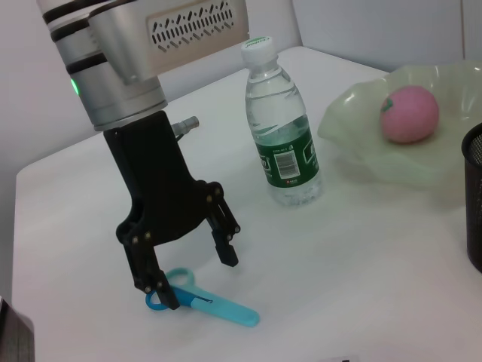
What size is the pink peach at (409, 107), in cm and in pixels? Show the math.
Real size ~ 6.5 cm
Endpoints: (409, 86), (409, 143)
Apparent size = 143 - 86 = 57 px
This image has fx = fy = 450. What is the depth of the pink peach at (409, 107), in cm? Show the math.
Distance from the camera = focal length * real size / apparent size = 450 * 6.5 / 57 = 51.3 cm
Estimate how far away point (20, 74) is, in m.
0.781
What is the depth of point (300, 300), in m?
0.393
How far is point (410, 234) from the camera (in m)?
0.419
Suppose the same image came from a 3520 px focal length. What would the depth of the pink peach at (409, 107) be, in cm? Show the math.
Distance from the camera = focal length * real size / apparent size = 3520 * 6.5 / 57 = 401.4 cm
